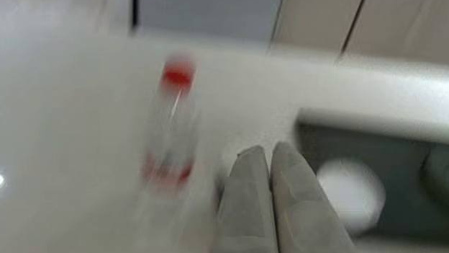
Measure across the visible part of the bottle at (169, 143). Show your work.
True size ≈ 5.5 cm
Edges: (146, 140), (195, 147)
Size in pixels = sqrt((195 - 146)^2 + (147 - 140)^2) = 49 px
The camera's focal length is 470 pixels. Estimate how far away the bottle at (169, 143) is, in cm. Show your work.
Distance from the camera = focal length * true size / size in pixels = 470 * 5.5 / 49 = 52.8 cm
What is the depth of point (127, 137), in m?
0.691
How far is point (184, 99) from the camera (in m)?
0.492
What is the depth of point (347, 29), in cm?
212.6
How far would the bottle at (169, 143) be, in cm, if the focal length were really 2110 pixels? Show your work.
Distance from the camera = focal length * true size / size in pixels = 2110 * 5.5 / 49 = 236.8 cm
